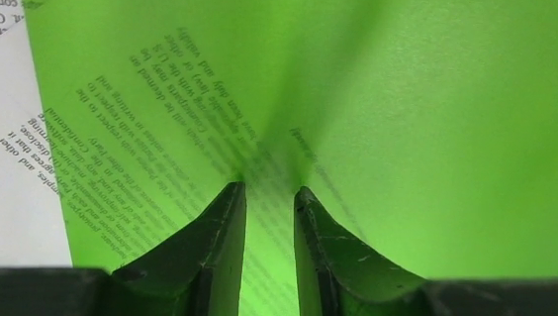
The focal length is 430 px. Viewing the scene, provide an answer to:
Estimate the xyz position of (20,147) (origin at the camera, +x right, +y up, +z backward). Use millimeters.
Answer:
(-87, 4, -140)

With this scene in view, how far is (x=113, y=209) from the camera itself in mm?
156

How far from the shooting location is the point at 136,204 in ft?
0.509

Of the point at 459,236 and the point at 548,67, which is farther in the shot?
the point at 459,236

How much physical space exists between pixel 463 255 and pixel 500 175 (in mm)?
39

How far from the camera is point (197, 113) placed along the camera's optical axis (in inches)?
5.37

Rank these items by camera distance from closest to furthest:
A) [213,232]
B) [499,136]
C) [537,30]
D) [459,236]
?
[213,232] < [537,30] < [499,136] < [459,236]

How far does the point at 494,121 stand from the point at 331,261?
0.306 ft

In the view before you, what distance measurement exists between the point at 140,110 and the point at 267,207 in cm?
5.7

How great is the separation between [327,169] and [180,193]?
53mm

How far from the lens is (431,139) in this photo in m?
0.148

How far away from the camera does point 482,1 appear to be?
12.3 cm

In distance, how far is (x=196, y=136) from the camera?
5.56 inches

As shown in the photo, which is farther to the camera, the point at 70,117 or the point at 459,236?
the point at 459,236

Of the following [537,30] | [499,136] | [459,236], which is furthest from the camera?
[459,236]

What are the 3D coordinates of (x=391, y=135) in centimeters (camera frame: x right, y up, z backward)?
(3.8, 0.8, -14.6)

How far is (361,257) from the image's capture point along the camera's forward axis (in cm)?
8.7

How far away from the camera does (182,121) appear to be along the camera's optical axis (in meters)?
0.138

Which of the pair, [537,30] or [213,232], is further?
[537,30]

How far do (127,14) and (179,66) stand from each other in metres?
0.021

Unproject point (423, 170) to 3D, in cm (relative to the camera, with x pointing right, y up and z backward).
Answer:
(5.2, -0.4, -15.5)

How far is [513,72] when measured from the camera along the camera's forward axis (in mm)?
136
